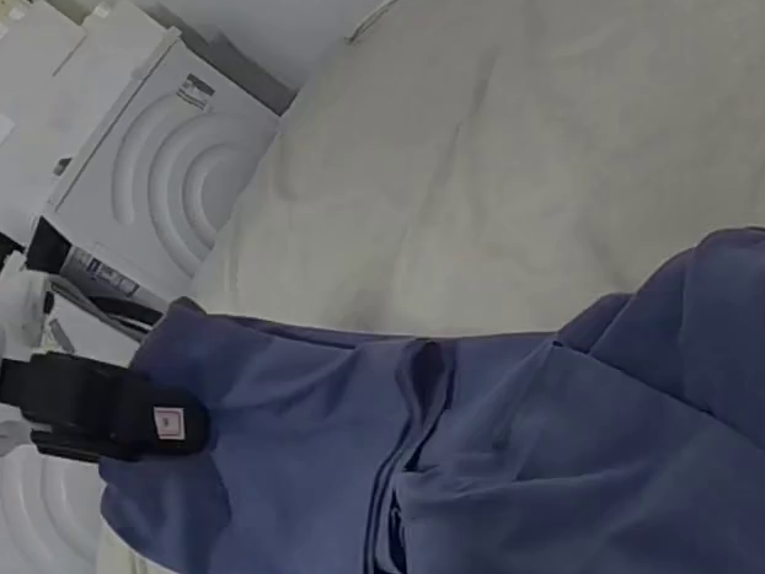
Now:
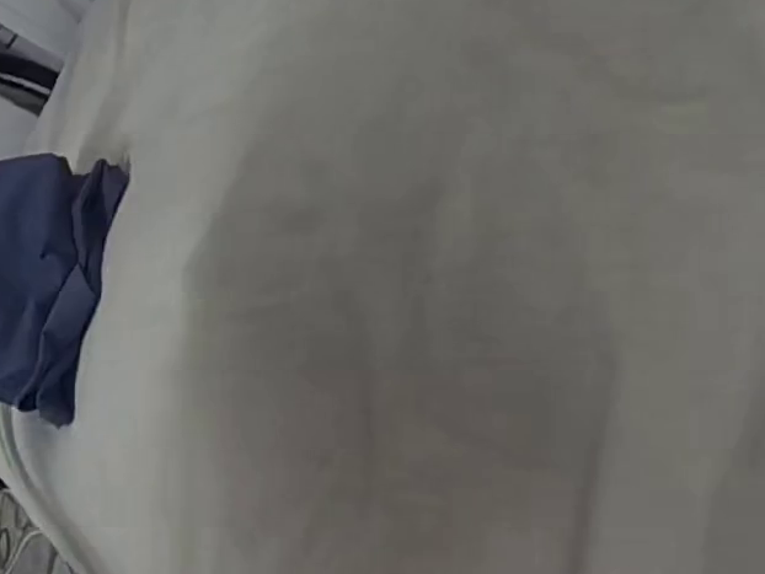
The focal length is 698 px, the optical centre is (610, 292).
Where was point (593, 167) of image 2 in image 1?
[521, 318]
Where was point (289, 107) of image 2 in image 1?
[363, 318]
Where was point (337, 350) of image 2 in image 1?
hidden
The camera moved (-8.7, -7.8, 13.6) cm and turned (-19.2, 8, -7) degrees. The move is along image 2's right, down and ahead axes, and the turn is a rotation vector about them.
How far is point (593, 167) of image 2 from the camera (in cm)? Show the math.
Same point in image 1: (521, 318)
Lens distortion: small
Corrected for the turn = (521, 318) rotated by (19.2, -8, 7) degrees = (424, 56)
Parallax in x = 424 − 593 = -169 px
Pixels from centre = 424 − 610 = -186 px
Depth = (focal length × move right − pixels from centre × move ahead) / parallax = (698 × (-8.7) − (-186) × 13.6) / (-169) = (-6072.6 − (-2529.6)) / (-169) = -3543 / (-169) = 21.0 cm
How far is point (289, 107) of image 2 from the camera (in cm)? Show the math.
Same point in image 1: (363, 318)
Lens distortion: too large to triangulate
Depth by eye ≈ 31.8 cm
